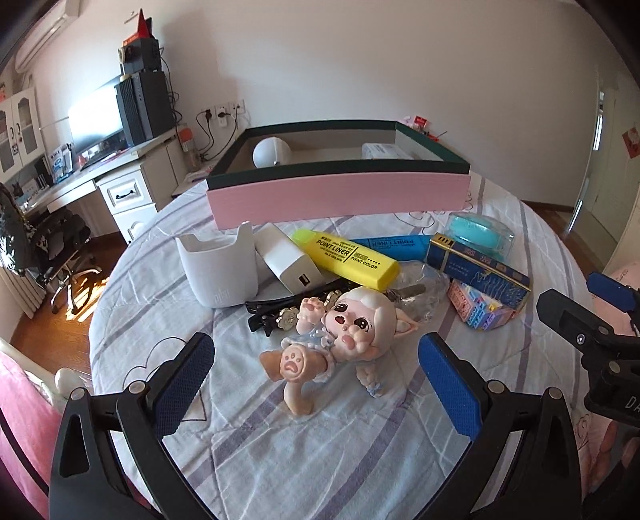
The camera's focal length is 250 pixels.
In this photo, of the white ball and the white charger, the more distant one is the white ball.
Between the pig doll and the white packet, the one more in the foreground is the pig doll.
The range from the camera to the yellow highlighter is 157 mm.
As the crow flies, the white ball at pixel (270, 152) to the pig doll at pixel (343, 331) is 205 mm.
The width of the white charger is 22 mm.
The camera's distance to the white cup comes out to 150 mm.
